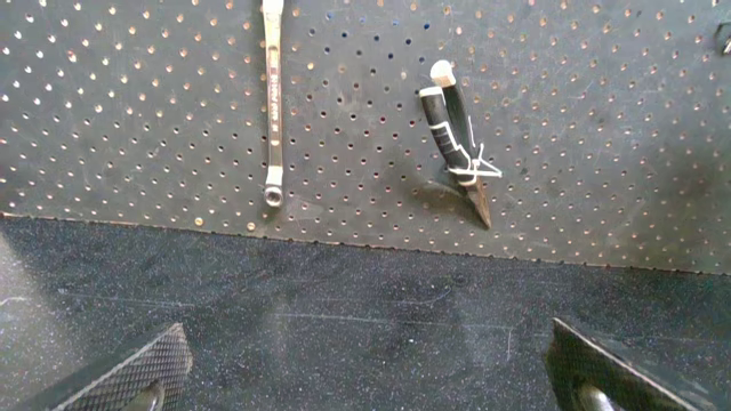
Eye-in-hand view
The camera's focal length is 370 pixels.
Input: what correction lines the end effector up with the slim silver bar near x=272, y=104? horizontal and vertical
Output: 87 millimetres left; 12 millimetres up
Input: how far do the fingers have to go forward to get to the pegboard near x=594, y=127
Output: about 266 millimetres
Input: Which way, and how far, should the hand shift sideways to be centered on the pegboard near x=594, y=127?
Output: 193 millimetres right
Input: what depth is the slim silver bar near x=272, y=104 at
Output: about 309 millimetres
